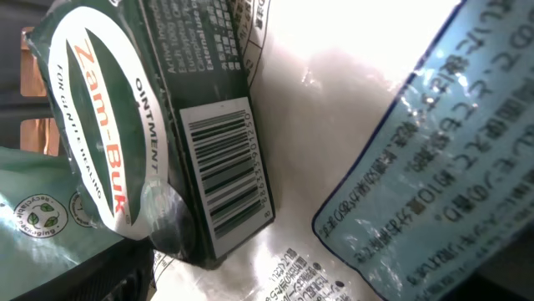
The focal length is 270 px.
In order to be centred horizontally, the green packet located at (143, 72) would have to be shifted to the right.
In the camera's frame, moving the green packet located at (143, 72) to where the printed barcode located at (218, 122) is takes 1.3 cm to the right, 0.9 cm down and 0.5 cm forward.
